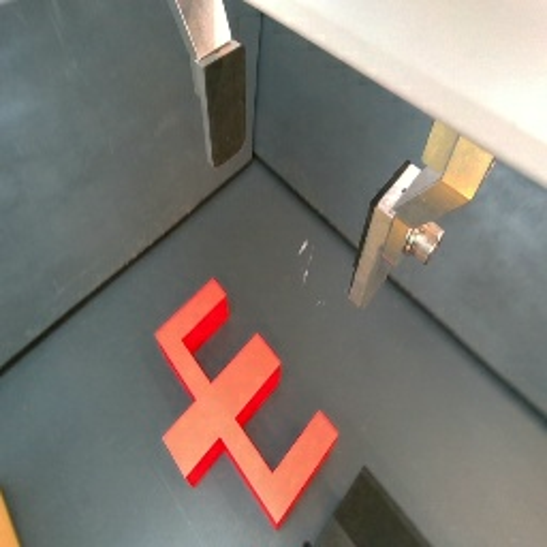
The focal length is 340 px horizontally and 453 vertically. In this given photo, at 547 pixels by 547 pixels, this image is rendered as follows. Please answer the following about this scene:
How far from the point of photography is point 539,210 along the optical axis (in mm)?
287

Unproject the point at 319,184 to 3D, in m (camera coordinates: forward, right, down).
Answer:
(0.402, 0.063, -0.082)

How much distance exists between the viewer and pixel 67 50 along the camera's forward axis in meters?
0.316

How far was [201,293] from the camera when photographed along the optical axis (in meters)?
0.315

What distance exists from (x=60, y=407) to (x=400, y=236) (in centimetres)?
31.0

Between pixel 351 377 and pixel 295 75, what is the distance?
0.277m

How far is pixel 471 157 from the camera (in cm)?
9.2

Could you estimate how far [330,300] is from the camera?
1.138 feet

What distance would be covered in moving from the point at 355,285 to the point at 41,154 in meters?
0.315

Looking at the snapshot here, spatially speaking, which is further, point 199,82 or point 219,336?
point 219,336

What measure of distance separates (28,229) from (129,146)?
113 mm

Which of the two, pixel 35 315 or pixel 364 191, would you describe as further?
pixel 364 191

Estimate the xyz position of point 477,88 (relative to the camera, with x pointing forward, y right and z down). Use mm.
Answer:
(61, 39, -26)

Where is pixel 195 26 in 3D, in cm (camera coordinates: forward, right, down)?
(13.8, -3.0, -7.8)

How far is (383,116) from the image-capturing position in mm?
355

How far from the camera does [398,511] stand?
0.226m

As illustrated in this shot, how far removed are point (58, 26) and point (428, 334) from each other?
418 mm

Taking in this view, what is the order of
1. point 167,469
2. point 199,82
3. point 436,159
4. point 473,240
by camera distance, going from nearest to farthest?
point 436,159
point 199,82
point 167,469
point 473,240

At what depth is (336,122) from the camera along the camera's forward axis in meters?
0.385

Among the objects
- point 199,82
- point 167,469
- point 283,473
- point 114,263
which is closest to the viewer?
point 199,82

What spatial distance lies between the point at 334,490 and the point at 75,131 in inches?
13.45

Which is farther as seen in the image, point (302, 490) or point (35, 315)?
point (35, 315)

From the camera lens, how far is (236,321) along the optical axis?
336mm
